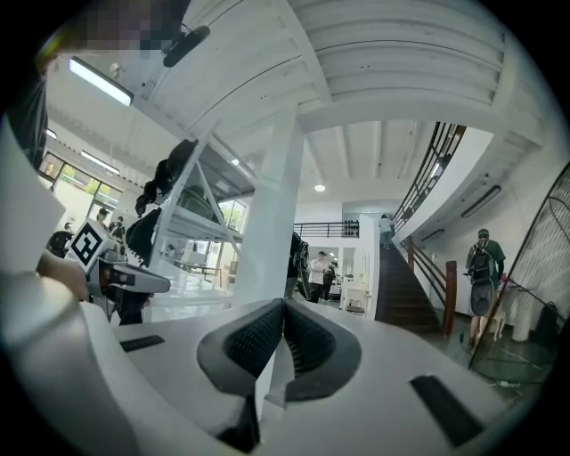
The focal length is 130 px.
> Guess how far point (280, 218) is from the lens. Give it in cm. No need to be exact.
80 centimetres
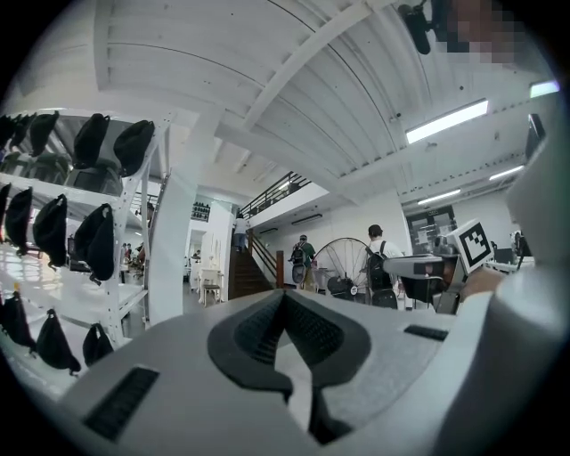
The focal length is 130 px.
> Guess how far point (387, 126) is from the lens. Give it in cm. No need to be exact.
132 centimetres
